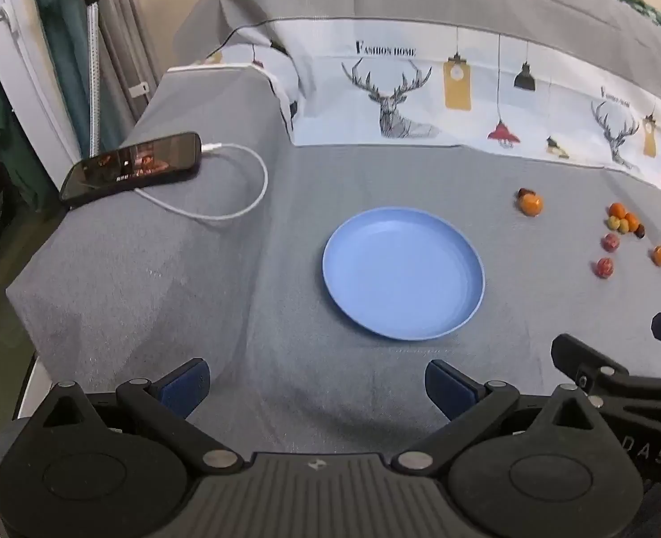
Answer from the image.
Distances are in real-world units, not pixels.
The straight-line distance between the point at (268, 233) and the point at (357, 440) is 0.289 metres.
By my estimate, the point at (70, 112) is 0.622 metres from the camera.
Weighing the point at (357, 440) against the point at (268, 233) for camera distance, the nearer is the point at (357, 440).
The Euclidean distance from the point at (70, 112) to the point at (249, 405) measures 0.905 metres.
Looking through the camera, the point at (536, 244) is about 0.438 metres away.
The z-distance from the camera to the point at (249, 405) is 0.314 metres.
